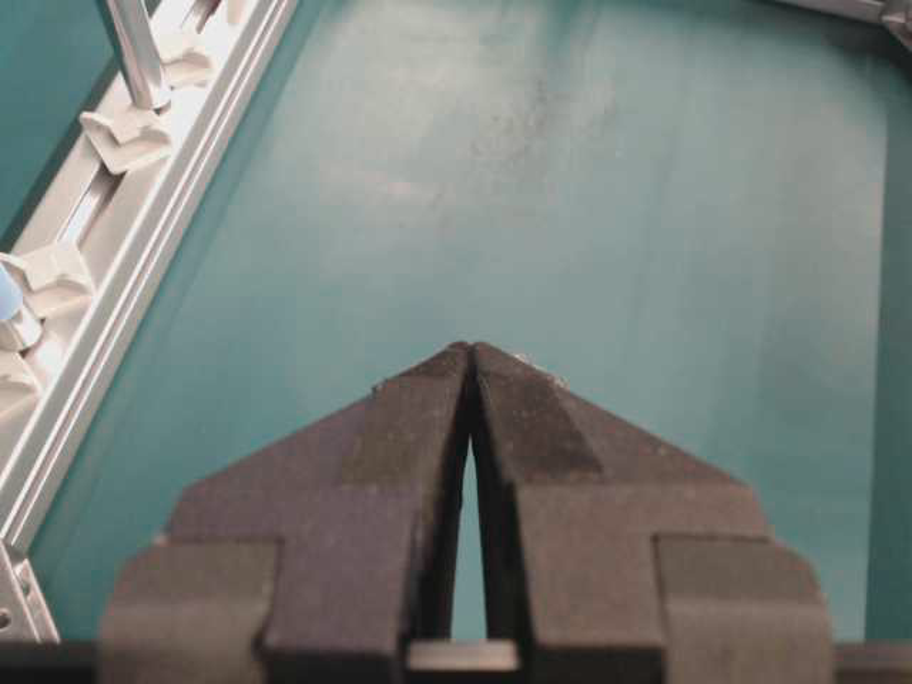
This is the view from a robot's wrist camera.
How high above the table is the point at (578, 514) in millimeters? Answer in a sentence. Its height is 172mm.
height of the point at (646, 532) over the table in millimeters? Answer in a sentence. It's 174mm up.
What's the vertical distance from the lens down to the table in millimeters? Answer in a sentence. The camera is at 238mm.
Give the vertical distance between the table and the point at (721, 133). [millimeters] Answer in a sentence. It's 0mm up.
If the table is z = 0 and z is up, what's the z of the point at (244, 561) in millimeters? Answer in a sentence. It's 175mm up.
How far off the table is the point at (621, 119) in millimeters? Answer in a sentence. It's 0mm up.
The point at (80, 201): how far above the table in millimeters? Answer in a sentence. Its height is 28mm.
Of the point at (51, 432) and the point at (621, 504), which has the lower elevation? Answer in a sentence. The point at (51, 432) is lower.
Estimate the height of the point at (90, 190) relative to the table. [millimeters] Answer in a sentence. It's 26mm up.
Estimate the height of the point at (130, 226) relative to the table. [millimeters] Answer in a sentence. It's 29mm up.
